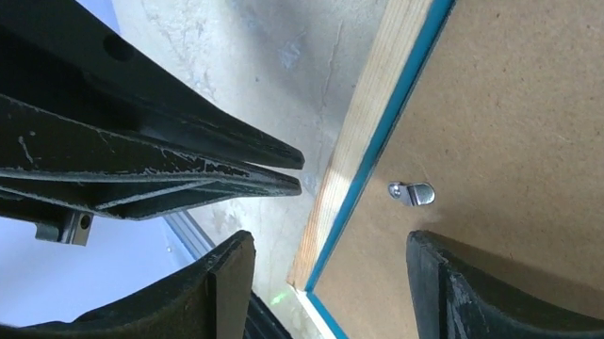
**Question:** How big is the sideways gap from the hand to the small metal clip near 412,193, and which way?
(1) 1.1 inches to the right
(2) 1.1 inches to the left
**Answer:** 1

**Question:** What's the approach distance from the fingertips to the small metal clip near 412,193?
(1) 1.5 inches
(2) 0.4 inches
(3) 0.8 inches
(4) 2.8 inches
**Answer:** 2

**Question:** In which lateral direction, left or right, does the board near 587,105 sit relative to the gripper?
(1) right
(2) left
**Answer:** 1

